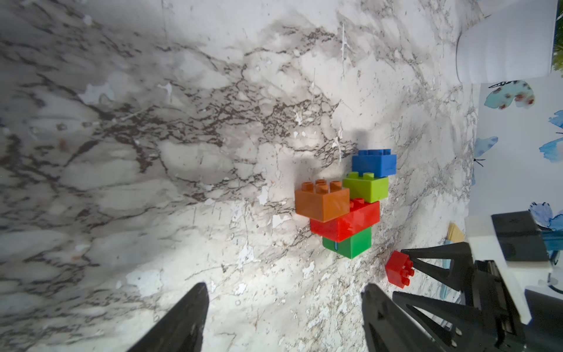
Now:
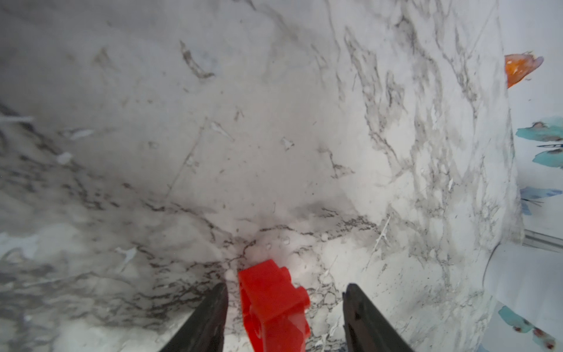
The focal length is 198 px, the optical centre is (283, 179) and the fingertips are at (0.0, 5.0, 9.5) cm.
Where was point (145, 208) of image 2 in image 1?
[158, 50]
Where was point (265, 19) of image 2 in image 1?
out of view
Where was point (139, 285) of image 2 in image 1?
[187, 111]
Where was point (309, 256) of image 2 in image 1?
[292, 72]
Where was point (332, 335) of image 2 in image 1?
[342, 137]
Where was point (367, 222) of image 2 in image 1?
[325, 33]
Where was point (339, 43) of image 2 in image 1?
out of view
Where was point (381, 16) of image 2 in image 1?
out of view
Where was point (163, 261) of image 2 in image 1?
[192, 90]
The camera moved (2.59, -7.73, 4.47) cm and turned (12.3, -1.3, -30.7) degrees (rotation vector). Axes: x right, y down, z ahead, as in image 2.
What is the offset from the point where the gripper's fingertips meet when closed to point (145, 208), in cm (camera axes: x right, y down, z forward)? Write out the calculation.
In image 1: (158, 50)
Lens distortion: small
With the camera's turn undone = (158, 50) rotated by (-12.3, 1.3, 30.7) degrees = (241, 67)
Disparity in y = 67 - 208 = -141 px
Pixels from centre = 67 - 179 = -112 px
Depth = (focal length * move down - pixels from centre * move ahead) / disparity = (198 * (-7.73) - (-112) * 4.47) / (-141) = (-1530.54 - (-500.64)) / (-141) = -1029.9 / (-141) = 7.3 cm
Right of the camera = (x - centre x) * depth / focal length = (145 - 283) * 7.3 / 198 = -5.1 cm
Down from the camera = (y - centre y) * depth / focal length = (208 - 179) * 7.3 / 198 = 1.1 cm
Offset = (right, down, depth) - fingertips = (-5.1, 1.1, 7.3) - (0.0, 5.0, 9.5) = (-5.1, -3.9, -2.2) cm
Between the fingers? no
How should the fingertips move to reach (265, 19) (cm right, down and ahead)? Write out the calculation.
In image 1: out of view, so can't triangulate
Depth ≈ 8.8 cm
Right of the camera ≈ -0.8 cm
Down from the camera ≈ -6.6 cm
Offset = (right, down, depth) - fingertips = (-0.8, -6.6, 8.8) - (0.0, 5.0, 9.5) = (-0.8, -11.6, -0.7) cm
Between the fingers? no
